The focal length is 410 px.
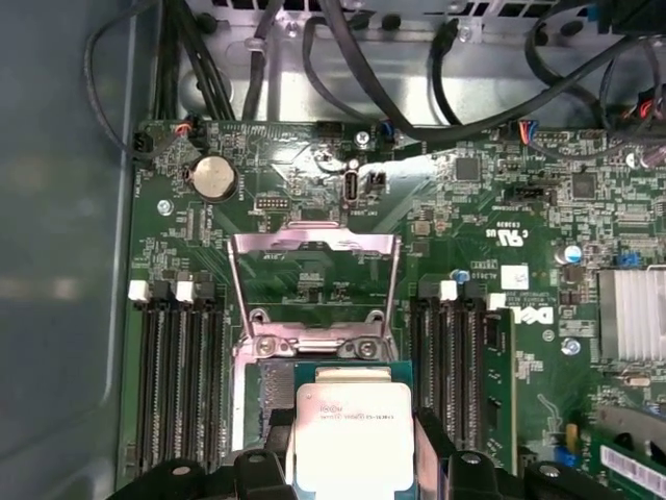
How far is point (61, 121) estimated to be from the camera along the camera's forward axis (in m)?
0.150

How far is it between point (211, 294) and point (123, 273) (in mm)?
50

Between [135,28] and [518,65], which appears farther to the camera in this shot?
[518,65]

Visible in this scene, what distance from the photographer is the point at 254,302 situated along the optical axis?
0.640ft

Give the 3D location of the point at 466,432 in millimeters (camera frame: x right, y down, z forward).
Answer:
(62, 81, 187)

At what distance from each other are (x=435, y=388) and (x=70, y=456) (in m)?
0.153

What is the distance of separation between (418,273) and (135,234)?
0.449 feet

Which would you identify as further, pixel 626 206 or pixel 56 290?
pixel 626 206

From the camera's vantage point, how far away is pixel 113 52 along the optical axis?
0.598ft

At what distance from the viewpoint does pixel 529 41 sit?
0.197 m

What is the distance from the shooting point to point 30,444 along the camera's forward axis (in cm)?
13.6

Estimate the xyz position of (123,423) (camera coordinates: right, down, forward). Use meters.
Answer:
(-0.095, 0.078, 0.188)

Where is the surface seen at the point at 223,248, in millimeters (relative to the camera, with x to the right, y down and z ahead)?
(-51, -3, 198)

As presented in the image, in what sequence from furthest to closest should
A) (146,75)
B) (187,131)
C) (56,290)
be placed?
(146,75) → (187,131) → (56,290)

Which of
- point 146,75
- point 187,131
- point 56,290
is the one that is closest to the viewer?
point 56,290

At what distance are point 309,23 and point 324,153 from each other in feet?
0.247

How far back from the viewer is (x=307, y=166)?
0.661 feet

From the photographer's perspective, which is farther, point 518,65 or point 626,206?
point 518,65

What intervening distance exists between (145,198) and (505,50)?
0.670 ft

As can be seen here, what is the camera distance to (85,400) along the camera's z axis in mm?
167

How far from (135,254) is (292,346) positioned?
0.286 feet

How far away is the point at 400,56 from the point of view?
8.74 inches

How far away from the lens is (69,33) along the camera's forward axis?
15.3 centimetres
